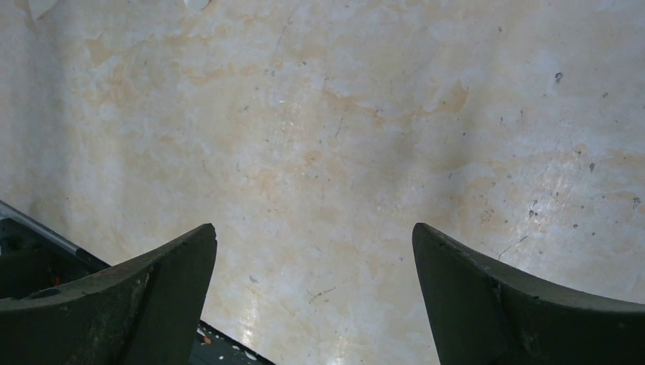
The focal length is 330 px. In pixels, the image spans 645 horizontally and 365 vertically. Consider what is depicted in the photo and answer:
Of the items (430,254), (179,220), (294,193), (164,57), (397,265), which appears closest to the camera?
(430,254)

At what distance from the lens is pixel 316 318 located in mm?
291

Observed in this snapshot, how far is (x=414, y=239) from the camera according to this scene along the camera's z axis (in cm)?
14.8

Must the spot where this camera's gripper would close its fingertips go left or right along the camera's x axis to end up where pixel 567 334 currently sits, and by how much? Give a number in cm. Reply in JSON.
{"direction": "right", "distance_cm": 4.7}

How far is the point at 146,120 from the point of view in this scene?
327 mm

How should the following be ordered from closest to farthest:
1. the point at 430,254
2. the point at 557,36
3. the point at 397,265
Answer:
1. the point at 430,254
2. the point at 557,36
3. the point at 397,265

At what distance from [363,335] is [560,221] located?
170 millimetres

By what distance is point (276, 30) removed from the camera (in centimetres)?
25.5

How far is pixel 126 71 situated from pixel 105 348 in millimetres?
329

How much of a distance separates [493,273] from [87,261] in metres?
0.476

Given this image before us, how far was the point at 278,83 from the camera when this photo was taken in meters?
0.262

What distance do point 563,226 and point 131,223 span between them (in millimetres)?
400

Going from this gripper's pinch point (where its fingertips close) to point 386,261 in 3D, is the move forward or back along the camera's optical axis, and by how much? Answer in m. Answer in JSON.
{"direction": "forward", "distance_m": 0.105}

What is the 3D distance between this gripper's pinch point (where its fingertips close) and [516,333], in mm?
91

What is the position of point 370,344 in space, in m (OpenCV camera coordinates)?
(0.040, 0.134, 0.274)

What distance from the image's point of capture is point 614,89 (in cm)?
18.2

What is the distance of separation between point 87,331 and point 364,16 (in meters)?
0.231

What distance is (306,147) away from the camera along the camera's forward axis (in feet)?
0.864

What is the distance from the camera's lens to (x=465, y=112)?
21.4cm

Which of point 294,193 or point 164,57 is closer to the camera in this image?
point 294,193

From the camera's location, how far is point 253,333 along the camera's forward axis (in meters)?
0.324

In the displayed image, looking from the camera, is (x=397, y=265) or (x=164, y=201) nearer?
(x=397, y=265)

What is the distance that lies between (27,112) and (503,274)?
1.751 ft

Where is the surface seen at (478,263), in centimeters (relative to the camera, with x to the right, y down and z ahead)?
(4.6, 2.3, 9.7)

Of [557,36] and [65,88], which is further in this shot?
[65,88]

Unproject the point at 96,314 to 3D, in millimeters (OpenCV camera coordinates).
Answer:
(-48, 27, 69)

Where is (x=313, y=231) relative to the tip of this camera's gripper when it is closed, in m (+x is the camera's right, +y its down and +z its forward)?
(-0.003, 0.019, 0.126)
